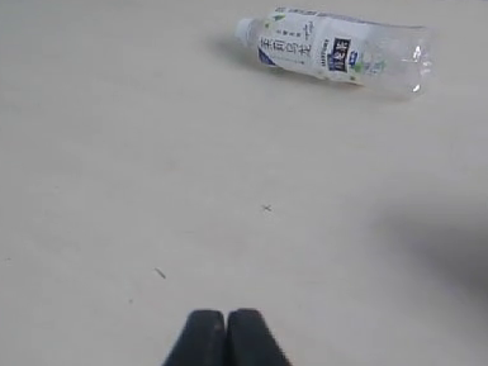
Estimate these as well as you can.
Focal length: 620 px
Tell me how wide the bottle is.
approx. 6 cm

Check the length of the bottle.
approx. 21 cm

